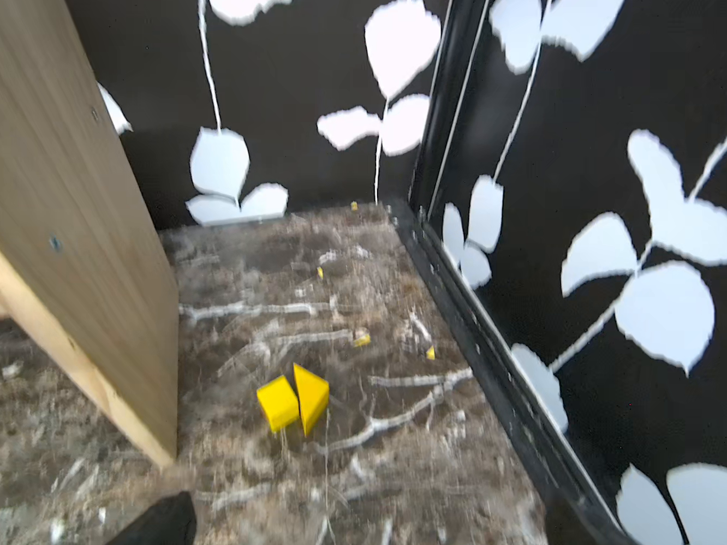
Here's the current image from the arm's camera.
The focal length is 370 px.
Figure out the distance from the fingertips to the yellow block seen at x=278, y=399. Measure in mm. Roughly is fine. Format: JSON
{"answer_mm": 254}

